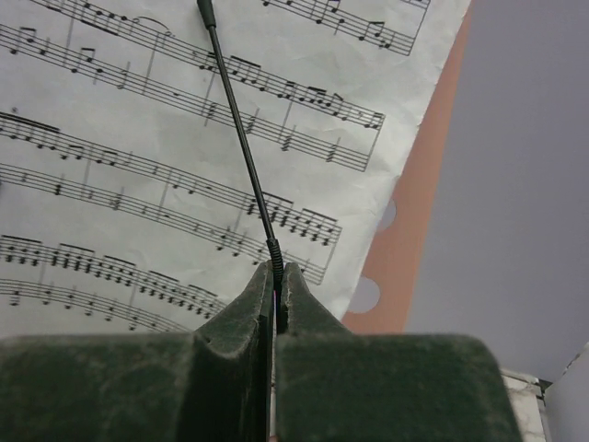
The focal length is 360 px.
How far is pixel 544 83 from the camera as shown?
16.42 inches

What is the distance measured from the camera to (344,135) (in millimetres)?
149

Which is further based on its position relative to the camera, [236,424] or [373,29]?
[373,29]

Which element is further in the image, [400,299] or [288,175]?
[400,299]

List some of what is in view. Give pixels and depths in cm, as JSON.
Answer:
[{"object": "page", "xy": [138, 183], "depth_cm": 15.5}]

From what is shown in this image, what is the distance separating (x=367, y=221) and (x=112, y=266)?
117 mm

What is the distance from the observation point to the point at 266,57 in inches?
5.65

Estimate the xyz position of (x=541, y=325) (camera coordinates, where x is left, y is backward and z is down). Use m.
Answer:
(-0.449, -0.655, 0.187)

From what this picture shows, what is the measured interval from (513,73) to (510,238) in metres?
0.268

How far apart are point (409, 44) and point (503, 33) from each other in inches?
13.16

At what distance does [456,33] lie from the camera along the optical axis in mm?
148

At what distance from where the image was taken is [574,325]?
2.090 ft

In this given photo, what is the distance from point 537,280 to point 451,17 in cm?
60.1

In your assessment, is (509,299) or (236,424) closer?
(236,424)

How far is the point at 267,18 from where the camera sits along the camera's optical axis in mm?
141

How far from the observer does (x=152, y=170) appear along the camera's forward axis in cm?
15.4

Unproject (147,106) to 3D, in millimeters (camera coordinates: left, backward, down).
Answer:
(62, -148, -48)

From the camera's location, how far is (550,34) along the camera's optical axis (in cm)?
39.0
